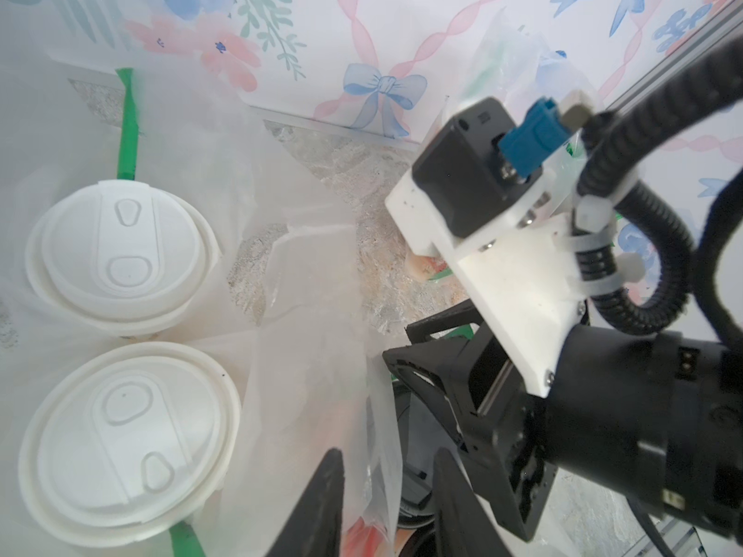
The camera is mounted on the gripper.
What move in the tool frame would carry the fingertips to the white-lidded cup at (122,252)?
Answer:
0.150 m left, 0.025 m up, 0.100 m forward
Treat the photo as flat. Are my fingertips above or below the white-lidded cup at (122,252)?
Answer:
below
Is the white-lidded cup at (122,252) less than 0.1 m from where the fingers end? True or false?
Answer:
false
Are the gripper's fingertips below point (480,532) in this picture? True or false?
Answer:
false
